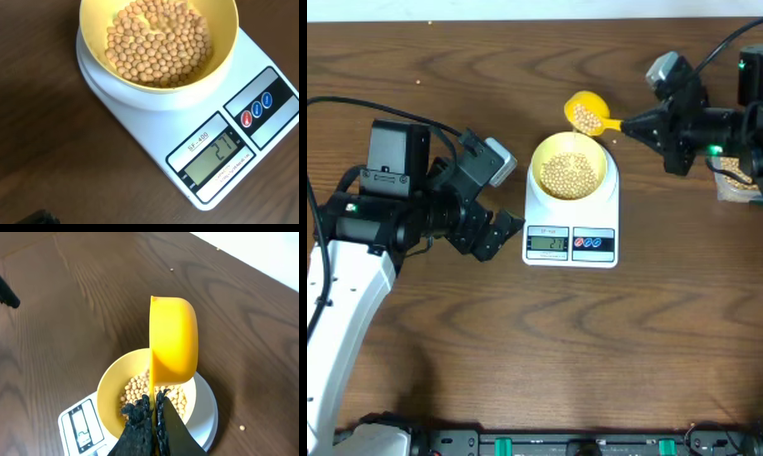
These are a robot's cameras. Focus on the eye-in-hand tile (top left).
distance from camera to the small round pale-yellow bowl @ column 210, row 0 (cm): 25.1
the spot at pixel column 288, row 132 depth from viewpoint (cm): 28.5
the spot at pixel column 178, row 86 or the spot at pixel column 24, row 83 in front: spot at pixel column 178, row 86
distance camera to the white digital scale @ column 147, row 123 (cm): 26.4
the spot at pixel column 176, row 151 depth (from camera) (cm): 25.8
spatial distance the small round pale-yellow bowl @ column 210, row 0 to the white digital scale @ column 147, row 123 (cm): 11.9
